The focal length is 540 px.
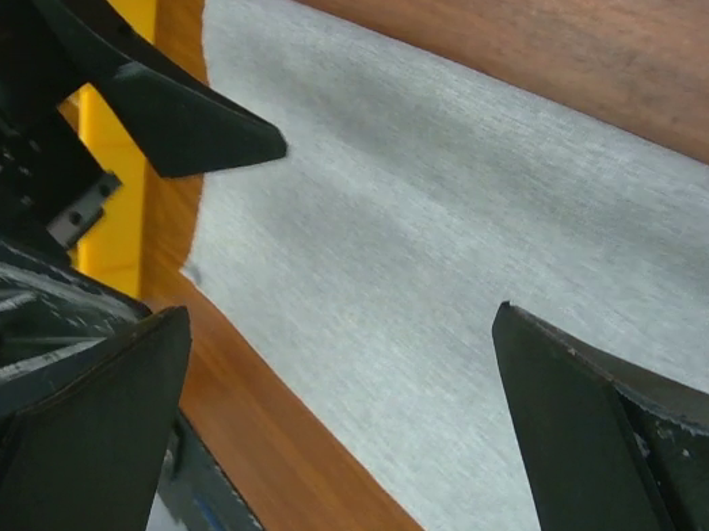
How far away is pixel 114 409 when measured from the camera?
0.333 ft

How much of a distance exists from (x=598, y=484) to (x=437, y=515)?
0.23 meters

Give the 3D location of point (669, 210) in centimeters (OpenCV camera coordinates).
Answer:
(11.6, -2.0, 19.6)

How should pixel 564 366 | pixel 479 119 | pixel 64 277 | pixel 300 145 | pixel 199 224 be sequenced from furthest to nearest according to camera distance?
1. pixel 199 224
2. pixel 300 145
3. pixel 479 119
4. pixel 64 277
5. pixel 564 366

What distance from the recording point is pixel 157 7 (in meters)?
0.43

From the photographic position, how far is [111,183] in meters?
0.24

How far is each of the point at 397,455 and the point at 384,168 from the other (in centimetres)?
16.7

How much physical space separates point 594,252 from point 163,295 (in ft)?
1.33

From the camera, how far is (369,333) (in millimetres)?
316

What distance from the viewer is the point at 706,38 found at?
18.0 cm

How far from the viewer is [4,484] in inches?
2.73

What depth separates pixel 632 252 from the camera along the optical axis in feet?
0.68

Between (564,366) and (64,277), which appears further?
(64,277)

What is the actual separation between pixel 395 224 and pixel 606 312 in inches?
4.54

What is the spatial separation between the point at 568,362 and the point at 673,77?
142mm

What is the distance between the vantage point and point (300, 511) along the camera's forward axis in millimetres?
402

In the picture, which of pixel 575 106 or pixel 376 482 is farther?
pixel 376 482

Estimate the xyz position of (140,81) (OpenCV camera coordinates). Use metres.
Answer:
(-0.084, -0.072, 0.204)

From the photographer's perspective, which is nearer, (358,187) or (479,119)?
(479,119)

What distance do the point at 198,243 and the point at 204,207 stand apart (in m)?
0.03

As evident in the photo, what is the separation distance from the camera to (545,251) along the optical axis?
23.2 centimetres

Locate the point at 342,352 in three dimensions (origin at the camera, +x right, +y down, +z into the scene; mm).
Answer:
(-8, 55, 336)

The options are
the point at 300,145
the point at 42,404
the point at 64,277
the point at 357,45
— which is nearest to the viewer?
the point at 42,404
